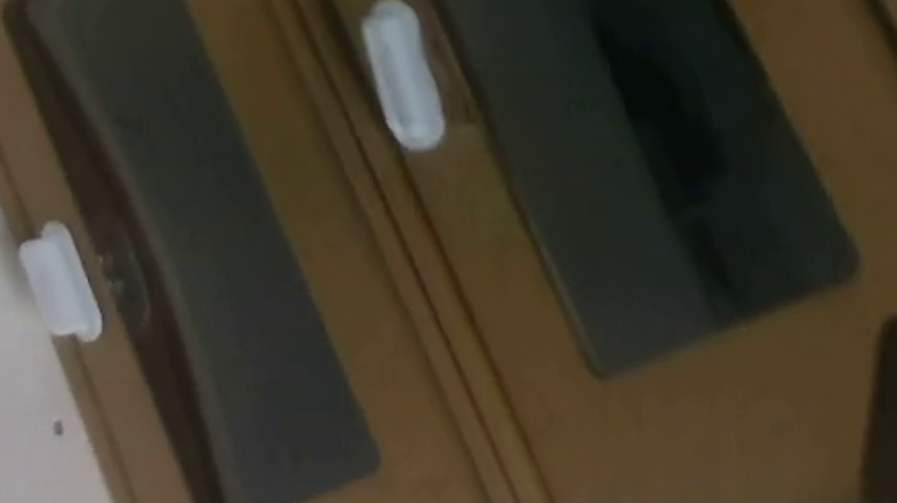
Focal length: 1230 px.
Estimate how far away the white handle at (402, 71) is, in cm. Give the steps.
Actual span ≈ 4.2 cm
Opposite edges: (382, 0), (424, 149)
Apparent span = √((424 − 382)² + (149 − 0)²) = 155 px
Depth = focal length × actual span ÷ apparent span = 1230 × 4.2 ÷ 155 = 33.3 cm
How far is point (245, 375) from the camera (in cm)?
36.6
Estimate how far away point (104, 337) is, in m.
0.396
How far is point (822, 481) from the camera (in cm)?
27.4
